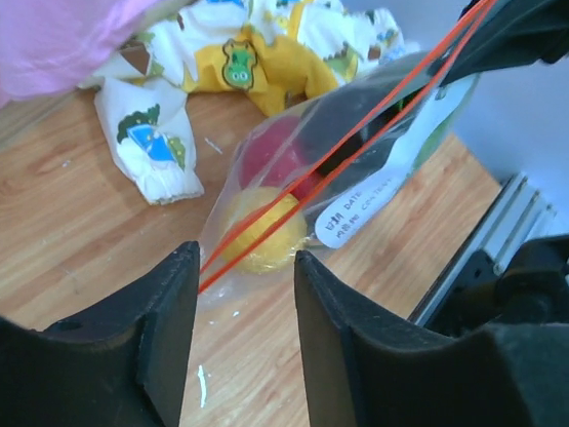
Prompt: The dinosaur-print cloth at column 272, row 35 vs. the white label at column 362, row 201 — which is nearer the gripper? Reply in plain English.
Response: Out of the dinosaur-print cloth at column 272, row 35 and the white label at column 362, row 201, the TCP is closer to the white label.

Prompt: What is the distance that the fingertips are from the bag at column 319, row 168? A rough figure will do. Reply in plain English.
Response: From the fingertips, the distance to the bag at column 319, row 168 comes to 0.09 m.

